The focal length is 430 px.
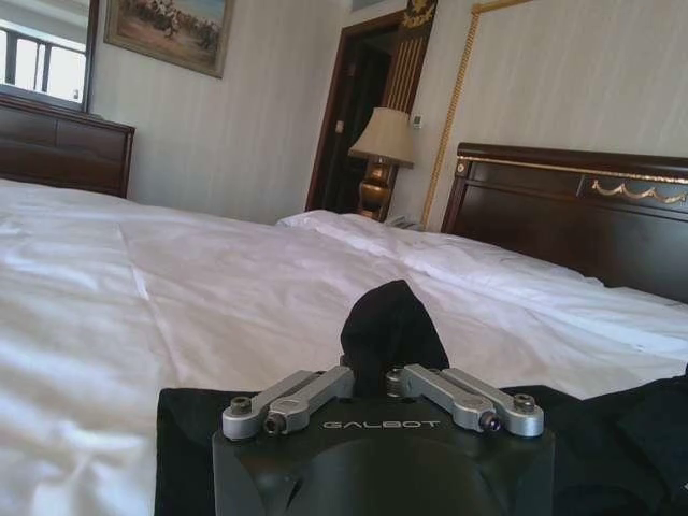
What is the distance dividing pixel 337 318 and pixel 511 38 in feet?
7.314

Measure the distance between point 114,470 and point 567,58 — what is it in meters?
2.395

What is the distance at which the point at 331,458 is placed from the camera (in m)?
0.110

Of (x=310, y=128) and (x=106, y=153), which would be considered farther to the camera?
(x=310, y=128)

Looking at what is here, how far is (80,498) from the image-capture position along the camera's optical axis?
257mm

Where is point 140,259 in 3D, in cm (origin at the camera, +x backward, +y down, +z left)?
(-76.0, -0.7, 37.1)

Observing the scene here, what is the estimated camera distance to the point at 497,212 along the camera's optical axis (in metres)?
2.255

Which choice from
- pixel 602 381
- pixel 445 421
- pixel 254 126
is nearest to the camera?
pixel 445 421

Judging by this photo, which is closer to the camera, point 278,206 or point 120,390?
point 120,390

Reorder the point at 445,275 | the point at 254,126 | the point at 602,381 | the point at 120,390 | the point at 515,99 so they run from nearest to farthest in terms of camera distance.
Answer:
1. the point at 120,390
2. the point at 602,381
3. the point at 445,275
4. the point at 515,99
5. the point at 254,126

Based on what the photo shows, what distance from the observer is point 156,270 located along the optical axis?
2.373 feet

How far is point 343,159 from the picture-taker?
150.78 inches

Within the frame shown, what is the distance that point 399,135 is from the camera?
2.586 m

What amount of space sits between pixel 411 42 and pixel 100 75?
6.979 ft

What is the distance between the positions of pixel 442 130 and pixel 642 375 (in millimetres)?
2151

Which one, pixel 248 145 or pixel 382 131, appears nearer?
pixel 382 131

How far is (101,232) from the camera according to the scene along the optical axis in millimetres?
876

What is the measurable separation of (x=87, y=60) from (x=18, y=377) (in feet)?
10.230

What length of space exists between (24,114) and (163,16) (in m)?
1.207

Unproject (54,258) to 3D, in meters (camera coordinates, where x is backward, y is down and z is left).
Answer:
(-0.697, -0.008, 0.484)

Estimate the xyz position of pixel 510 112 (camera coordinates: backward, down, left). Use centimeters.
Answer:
(-224.8, -80.6, -87.2)

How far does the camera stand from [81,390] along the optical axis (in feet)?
1.213

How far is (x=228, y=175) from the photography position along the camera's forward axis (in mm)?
3514
